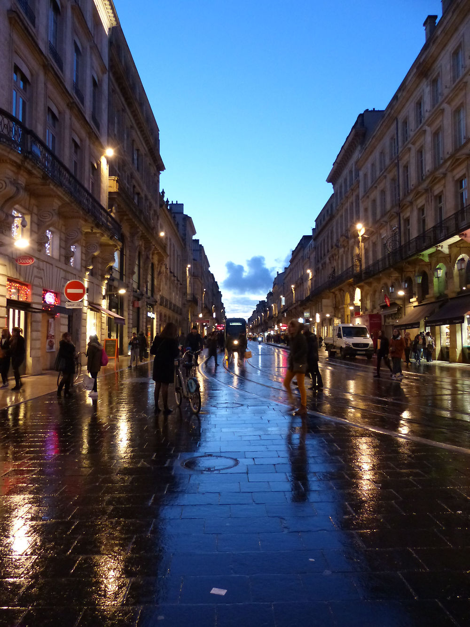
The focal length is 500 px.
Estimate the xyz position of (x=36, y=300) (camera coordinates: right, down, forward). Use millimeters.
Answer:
(-7218, -478, 18109)

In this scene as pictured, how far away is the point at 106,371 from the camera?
2150 centimetres

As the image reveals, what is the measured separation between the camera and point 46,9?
63.2ft

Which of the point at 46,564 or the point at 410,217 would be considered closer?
the point at 46,564

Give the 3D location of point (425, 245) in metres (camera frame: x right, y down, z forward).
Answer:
(11.00, -3.91, 28.77)

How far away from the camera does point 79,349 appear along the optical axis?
22938 millimetres

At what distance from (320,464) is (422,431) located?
2.83 m

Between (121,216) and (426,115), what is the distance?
19938 millimetres

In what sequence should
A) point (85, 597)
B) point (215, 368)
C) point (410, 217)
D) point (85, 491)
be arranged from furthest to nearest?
point (410, 217) > point (215, 368) > point (85, 491) > point (85, 597)

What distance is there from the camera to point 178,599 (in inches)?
108

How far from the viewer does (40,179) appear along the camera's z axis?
16.7m

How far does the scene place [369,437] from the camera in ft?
23.7

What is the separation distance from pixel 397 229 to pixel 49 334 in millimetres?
25689

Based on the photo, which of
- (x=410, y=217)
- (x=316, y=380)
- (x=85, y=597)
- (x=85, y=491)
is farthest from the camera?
(x=410, y=217)

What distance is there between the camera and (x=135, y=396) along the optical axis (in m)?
12.6

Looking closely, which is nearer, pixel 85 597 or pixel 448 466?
pixel 85 597

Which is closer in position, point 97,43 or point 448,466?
point 448,466

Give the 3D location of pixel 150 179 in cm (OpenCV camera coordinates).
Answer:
(-762, -1210, 4500)

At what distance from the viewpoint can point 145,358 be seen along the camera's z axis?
1293 inches

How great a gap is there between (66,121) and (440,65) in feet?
68.1

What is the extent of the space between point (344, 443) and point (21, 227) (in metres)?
14.1

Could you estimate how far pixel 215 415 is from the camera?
936 centimetres

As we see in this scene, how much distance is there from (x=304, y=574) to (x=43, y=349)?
18.1 metres
